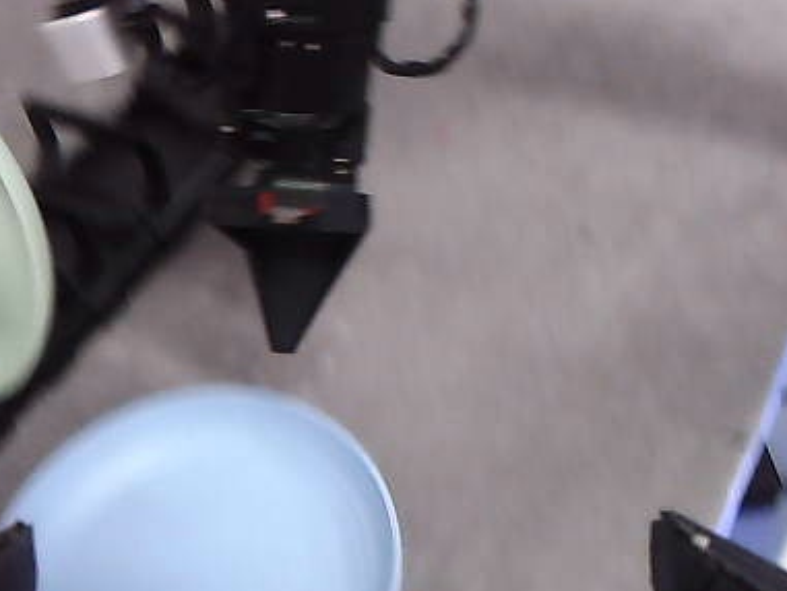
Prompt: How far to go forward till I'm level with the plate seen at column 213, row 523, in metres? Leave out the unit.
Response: 0.302

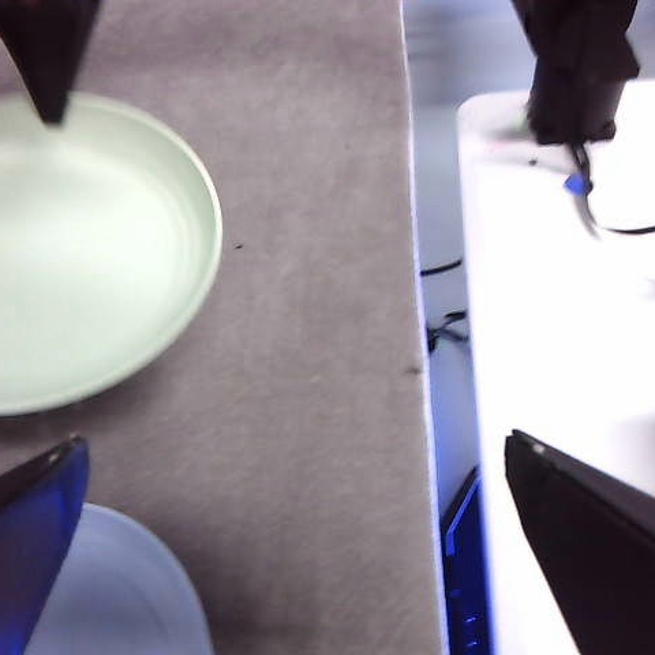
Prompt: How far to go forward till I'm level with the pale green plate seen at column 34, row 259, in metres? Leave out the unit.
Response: 0.241

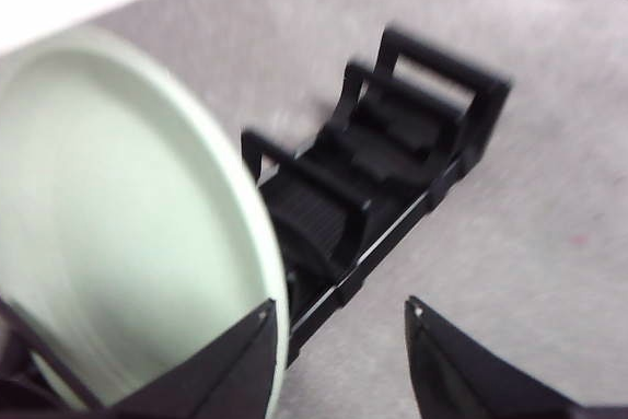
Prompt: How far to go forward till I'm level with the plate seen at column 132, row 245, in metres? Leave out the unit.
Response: 0.103

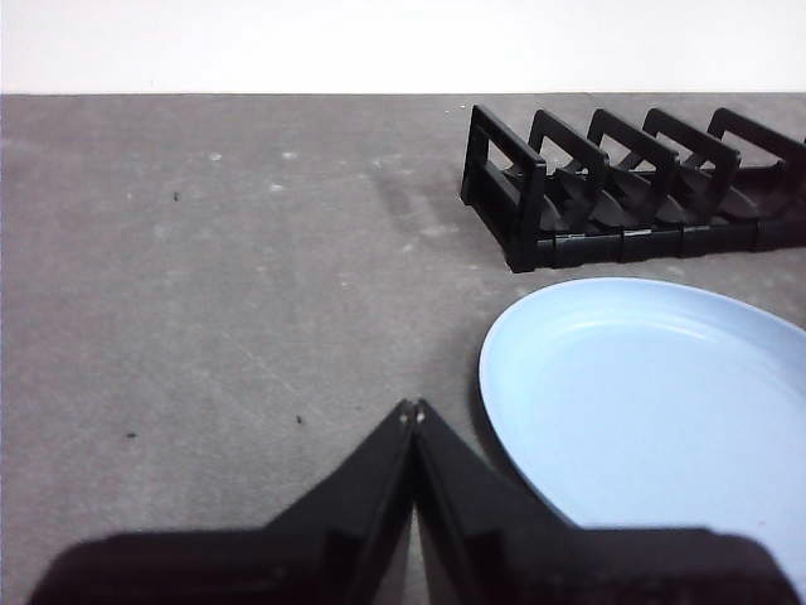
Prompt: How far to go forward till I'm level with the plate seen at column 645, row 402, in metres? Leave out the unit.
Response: 0.141

